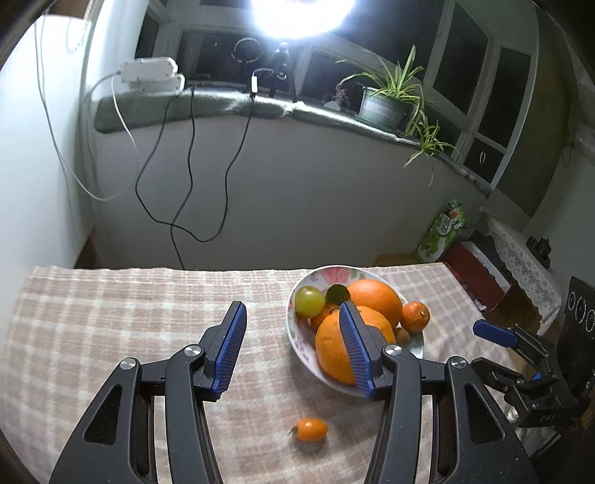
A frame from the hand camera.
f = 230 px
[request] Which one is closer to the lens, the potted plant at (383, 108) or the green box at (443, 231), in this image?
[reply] the potted plant
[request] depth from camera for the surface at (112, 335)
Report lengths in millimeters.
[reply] 173 millimeters
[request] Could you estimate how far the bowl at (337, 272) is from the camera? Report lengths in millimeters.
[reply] 299 millimeters
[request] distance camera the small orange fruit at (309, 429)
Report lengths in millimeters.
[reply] 150 millimeters
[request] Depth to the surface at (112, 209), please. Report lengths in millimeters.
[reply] 414 millimeters
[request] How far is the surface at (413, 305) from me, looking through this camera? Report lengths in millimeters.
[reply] 241 millimeters
